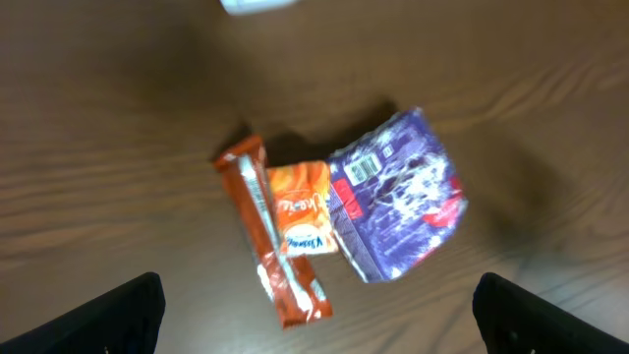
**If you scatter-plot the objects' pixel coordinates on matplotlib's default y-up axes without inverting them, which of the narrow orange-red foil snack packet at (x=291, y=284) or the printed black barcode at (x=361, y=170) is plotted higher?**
the narrow orange-red foil snack packet

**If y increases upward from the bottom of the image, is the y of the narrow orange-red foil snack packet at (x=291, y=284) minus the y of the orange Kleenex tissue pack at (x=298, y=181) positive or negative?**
negative

